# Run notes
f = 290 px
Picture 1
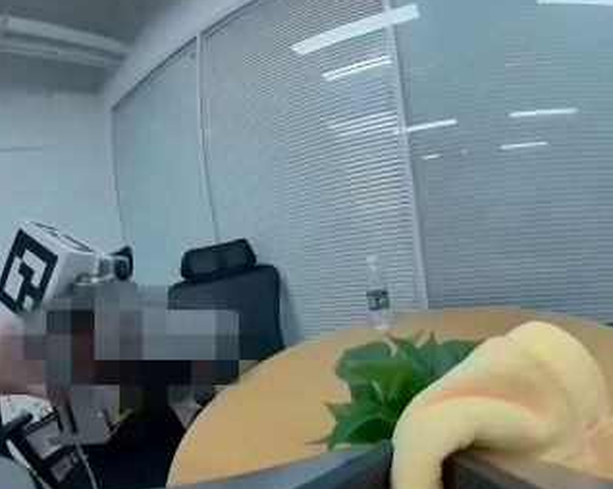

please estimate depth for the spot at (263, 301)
Roughly 4.5ft
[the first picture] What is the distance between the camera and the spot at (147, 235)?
Roughly 6.8ft
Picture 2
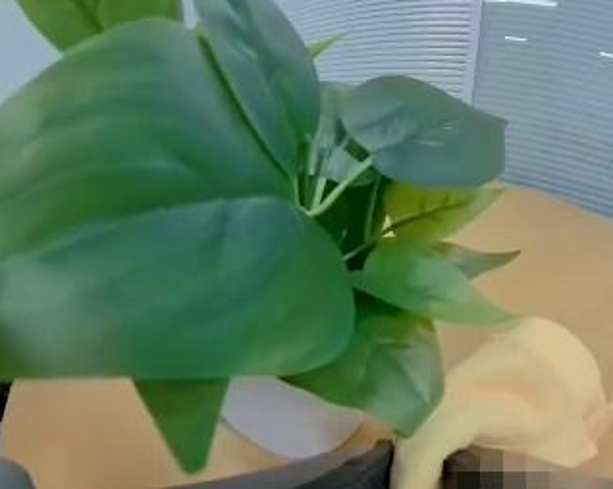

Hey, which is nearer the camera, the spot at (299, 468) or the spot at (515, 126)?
The spot at (299, 468)
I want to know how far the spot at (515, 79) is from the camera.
Roughly 2.2ft
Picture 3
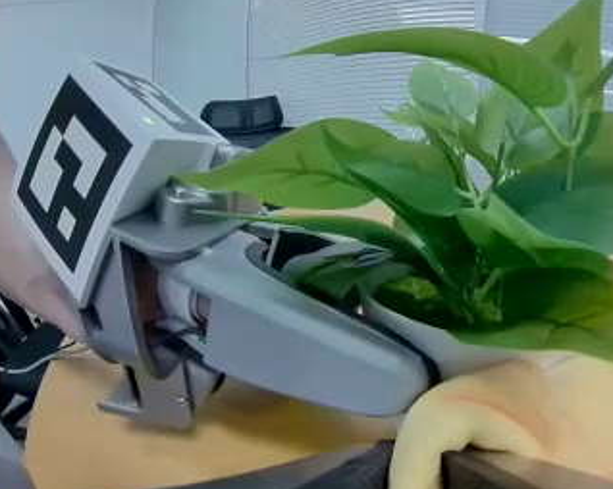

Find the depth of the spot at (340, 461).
Roughly 0.3ft
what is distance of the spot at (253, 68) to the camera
Roughly 4.6ft
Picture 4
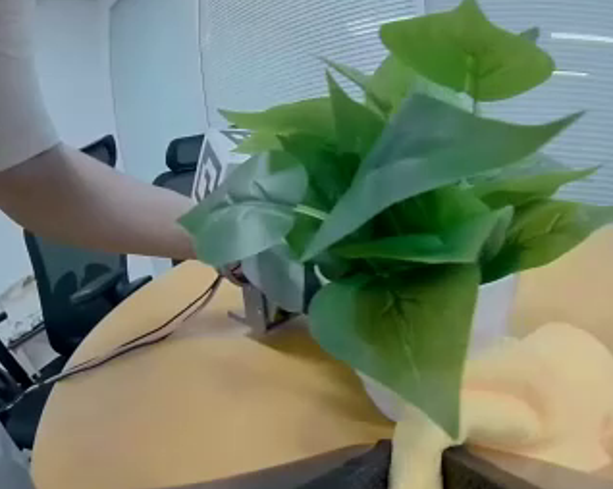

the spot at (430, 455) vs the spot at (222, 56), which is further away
The spot at (222, 56)
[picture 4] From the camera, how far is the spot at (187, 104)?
Roughly 5.2ft
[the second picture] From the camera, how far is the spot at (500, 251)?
Roughly 1.1ft
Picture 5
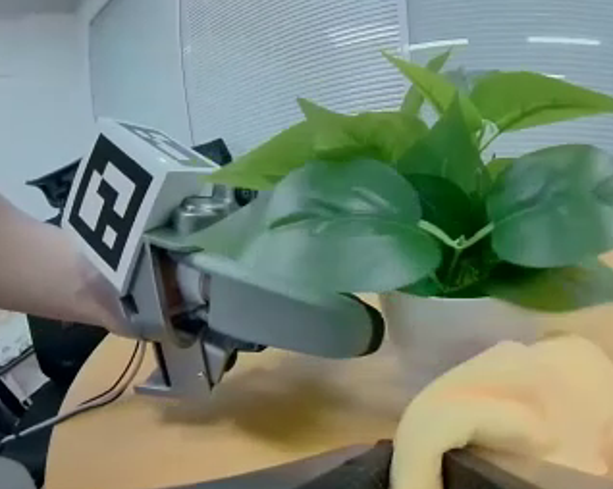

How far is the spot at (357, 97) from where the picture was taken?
Roughly 3.4ft
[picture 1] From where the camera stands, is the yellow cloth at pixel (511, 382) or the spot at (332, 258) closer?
The yellow cloth at pixel (511, 382)
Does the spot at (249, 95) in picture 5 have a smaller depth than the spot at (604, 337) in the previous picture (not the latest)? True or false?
False
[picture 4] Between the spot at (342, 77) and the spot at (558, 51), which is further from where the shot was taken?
The spot at (342, 77)
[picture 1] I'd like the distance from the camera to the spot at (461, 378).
Roughly 0.3ft
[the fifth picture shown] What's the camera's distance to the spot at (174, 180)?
Roughly 0.5ft
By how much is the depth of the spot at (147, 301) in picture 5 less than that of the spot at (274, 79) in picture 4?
3.5ft
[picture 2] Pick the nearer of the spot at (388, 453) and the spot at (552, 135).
The spot at (388, 453)
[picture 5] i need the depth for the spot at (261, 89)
Roughly 4.0ft
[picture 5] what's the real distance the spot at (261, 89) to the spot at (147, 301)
Roughly 4.1ft
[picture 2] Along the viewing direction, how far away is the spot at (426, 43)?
Roughly 2.6ft
